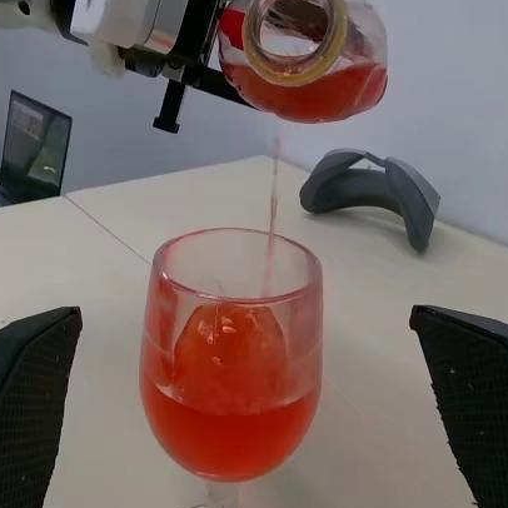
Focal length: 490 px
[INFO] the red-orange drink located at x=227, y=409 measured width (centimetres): 6
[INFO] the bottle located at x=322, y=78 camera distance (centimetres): 16
